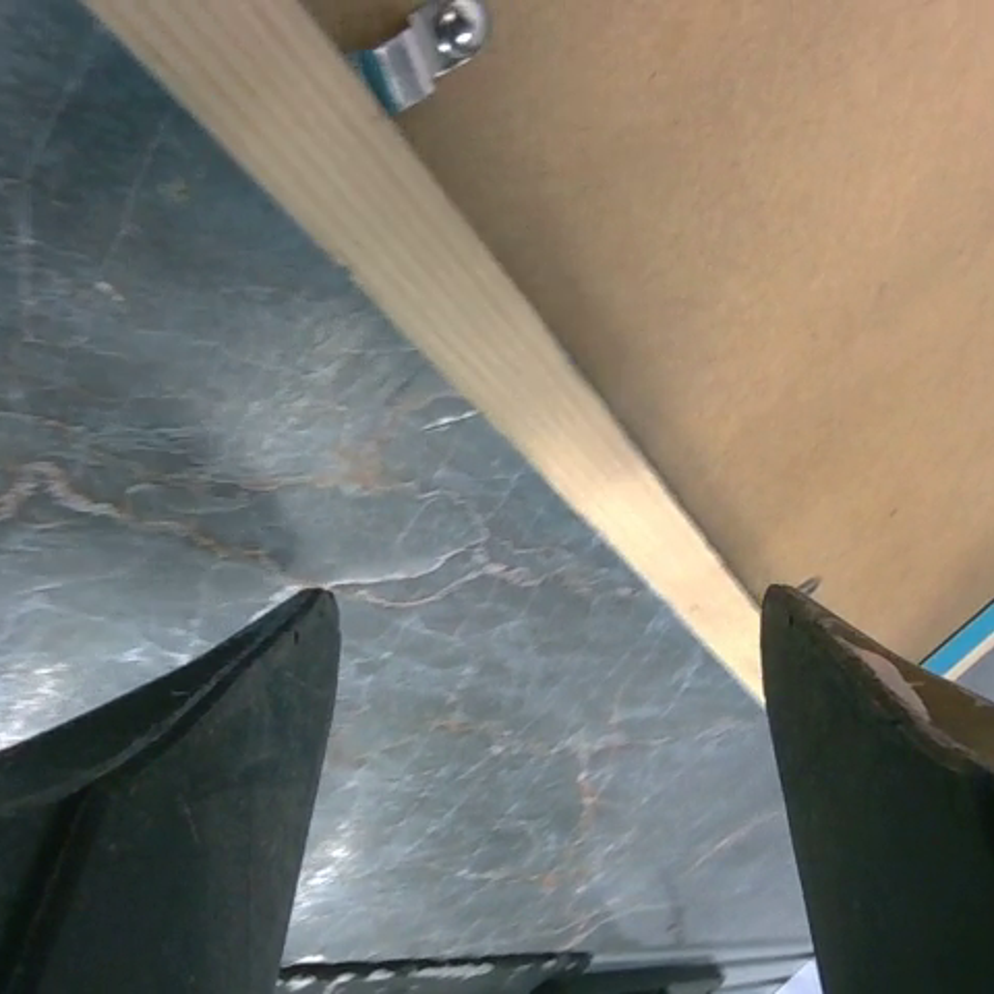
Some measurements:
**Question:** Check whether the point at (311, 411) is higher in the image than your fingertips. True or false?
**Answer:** True

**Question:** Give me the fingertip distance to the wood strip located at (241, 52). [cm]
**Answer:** Around 9.4 centimeters

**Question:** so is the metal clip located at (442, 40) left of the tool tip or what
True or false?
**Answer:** True

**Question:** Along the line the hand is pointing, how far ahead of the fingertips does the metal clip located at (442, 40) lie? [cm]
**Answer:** Around 2.6 centimeters

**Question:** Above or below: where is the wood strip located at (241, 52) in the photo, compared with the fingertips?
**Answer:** Above

